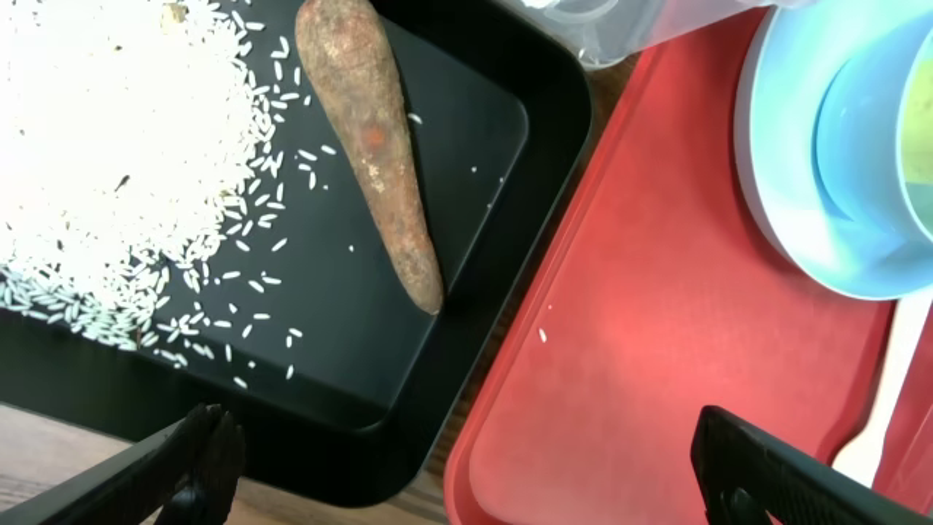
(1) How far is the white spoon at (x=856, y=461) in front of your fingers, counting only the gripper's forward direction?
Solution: Around 124 millimeters forward.
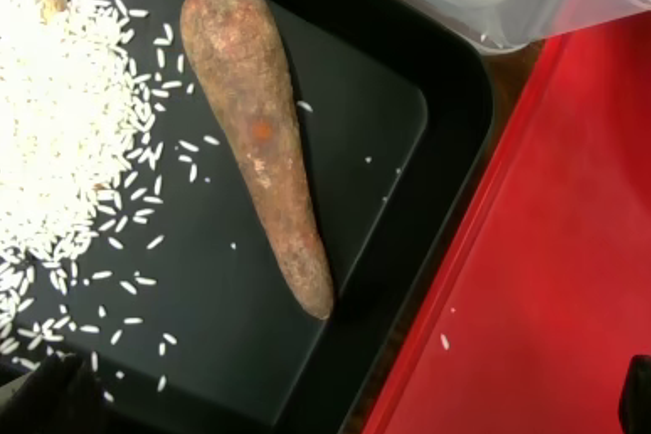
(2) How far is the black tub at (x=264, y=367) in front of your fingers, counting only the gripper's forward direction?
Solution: Around 92 millimeters forward.
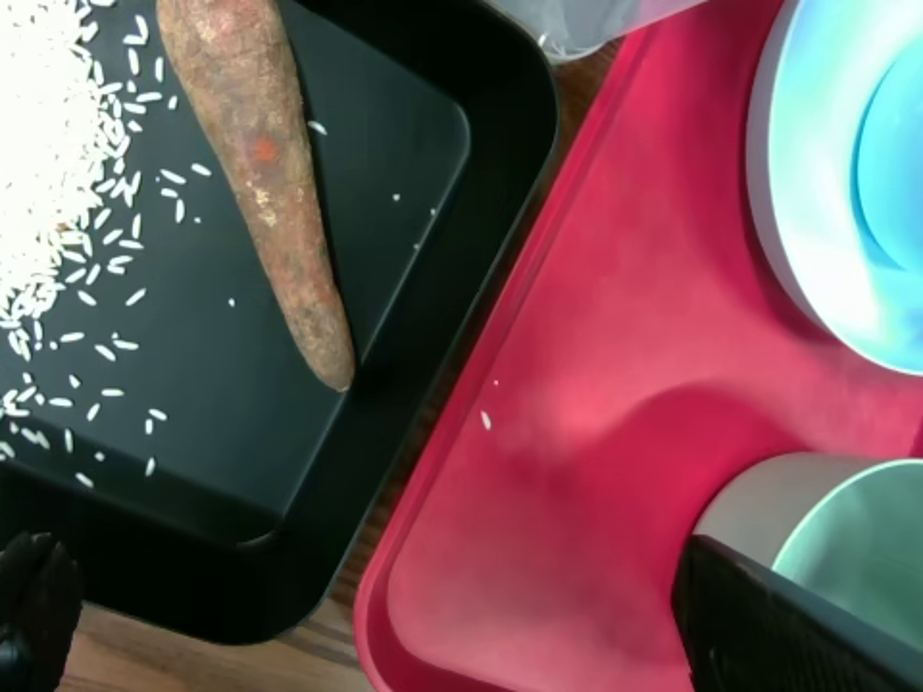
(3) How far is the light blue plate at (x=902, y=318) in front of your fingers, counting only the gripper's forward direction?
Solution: Around 158 millimeters forward.
